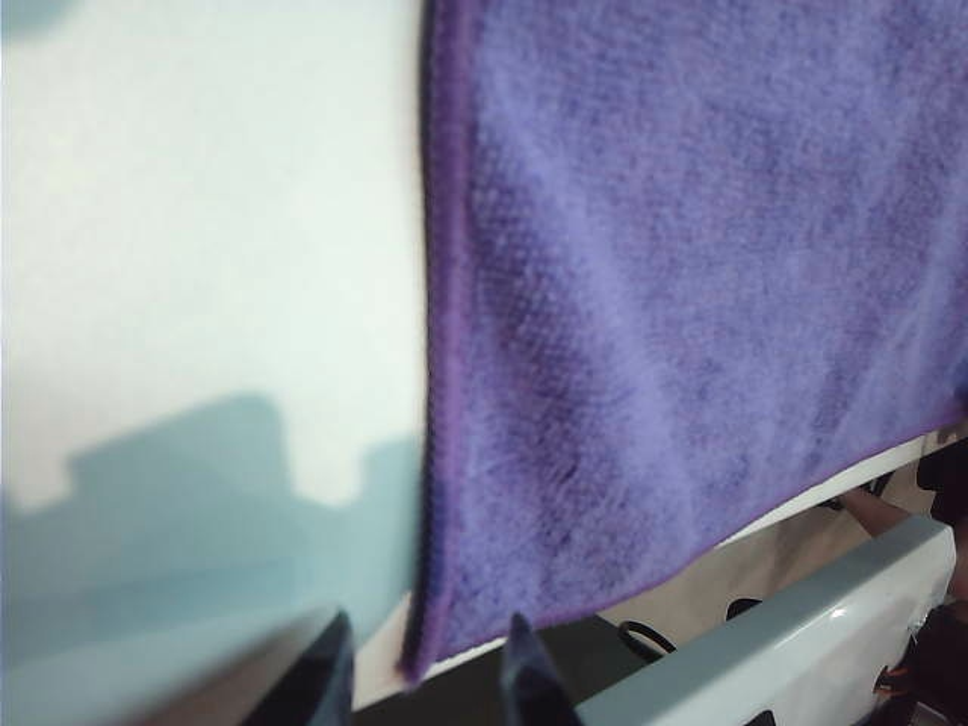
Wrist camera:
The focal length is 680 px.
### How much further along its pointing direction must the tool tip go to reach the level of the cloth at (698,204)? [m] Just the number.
0.071

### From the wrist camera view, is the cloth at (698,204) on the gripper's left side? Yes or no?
No.

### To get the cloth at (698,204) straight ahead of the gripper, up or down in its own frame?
up

